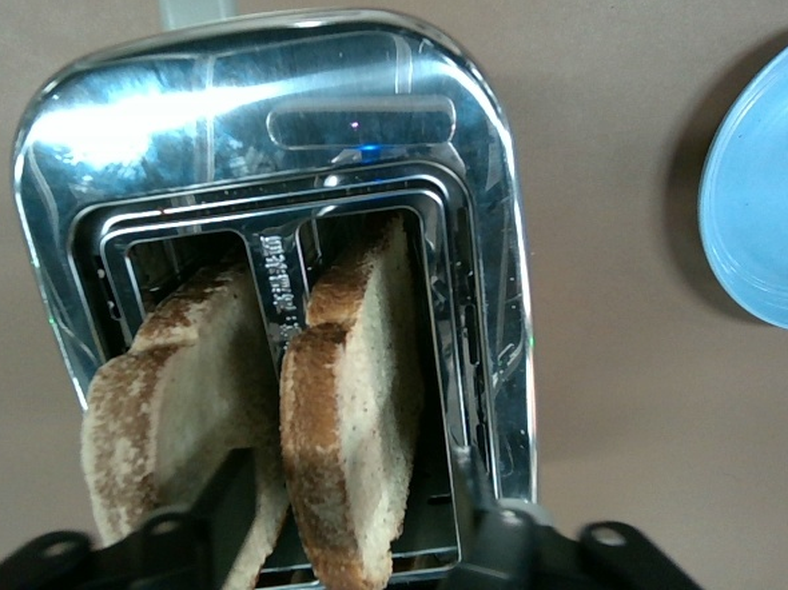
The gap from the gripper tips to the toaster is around 106 mm.
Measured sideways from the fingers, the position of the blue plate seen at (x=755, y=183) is 239 mm to the right.
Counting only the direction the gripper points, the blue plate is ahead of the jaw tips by 165 mm.
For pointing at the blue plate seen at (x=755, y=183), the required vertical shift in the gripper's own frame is up.
